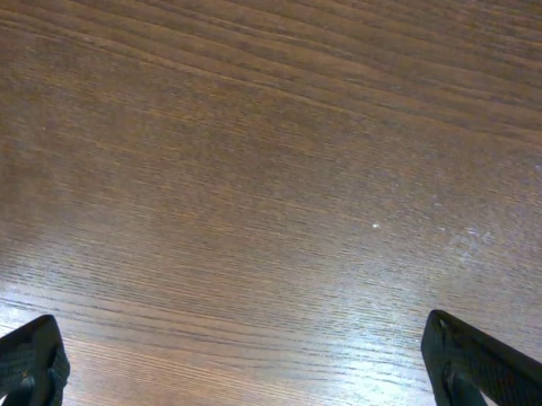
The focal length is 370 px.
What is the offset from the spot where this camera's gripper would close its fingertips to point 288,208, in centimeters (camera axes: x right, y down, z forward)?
(1.7, -3.1, 10.4)

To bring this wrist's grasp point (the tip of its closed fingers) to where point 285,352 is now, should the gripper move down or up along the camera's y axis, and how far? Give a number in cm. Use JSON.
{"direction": "down", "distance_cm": 6.0}

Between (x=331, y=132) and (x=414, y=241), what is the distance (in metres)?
0.077

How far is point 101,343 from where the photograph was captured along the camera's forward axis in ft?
0.746

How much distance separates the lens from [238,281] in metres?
0.213

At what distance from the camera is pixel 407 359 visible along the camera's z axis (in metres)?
0.233

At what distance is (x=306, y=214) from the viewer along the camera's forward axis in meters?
0.200

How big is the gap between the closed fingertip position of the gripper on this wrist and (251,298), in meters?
0.125

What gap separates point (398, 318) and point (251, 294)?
8.9 cm

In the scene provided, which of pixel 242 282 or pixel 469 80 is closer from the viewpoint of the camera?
pixel 469 80

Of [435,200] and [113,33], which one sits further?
[435,200]

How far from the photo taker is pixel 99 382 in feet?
0.782

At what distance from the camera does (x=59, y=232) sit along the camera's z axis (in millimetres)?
202

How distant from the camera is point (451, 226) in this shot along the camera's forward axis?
20.4 centimetres

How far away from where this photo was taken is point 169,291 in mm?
215

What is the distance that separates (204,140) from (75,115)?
6.8cm

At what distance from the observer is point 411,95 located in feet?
0.592

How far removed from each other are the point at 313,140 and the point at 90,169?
0.389ft

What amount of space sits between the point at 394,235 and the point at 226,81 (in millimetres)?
121

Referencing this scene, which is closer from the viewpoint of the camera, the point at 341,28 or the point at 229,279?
the point at 341,28

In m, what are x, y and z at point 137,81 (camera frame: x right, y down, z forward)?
(-0.066, -0.060, 0.176)

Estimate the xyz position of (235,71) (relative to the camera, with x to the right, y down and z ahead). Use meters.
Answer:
(-0.017, -0.063, 0.175)

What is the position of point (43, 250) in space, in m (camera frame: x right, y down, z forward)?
(-0.134, 0.028, 0.206)

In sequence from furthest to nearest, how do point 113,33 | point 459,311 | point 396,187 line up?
point 459,311
point 396,187
point 113,33

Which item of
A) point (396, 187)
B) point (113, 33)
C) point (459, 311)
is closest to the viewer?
point (113, 33)

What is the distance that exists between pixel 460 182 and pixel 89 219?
7.88 inches

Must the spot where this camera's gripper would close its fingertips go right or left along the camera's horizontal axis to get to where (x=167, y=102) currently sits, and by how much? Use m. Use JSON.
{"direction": "left", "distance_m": 0.044}
